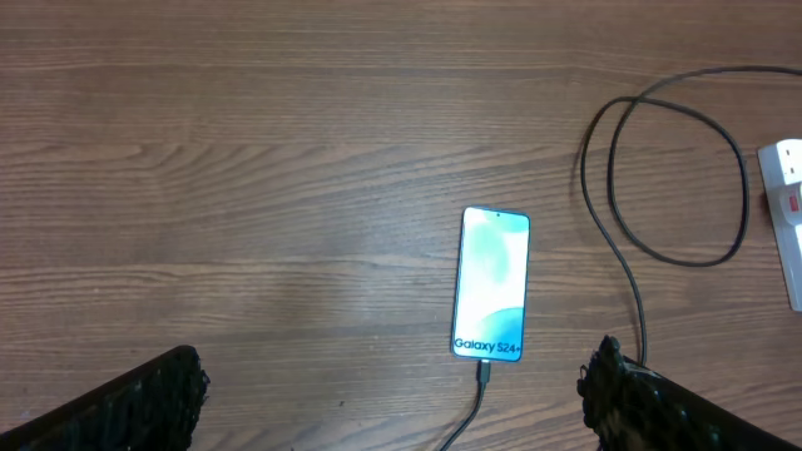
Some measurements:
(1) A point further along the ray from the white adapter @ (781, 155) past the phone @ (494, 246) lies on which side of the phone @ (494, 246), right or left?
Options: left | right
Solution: left
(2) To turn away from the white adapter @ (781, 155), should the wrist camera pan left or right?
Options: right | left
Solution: left
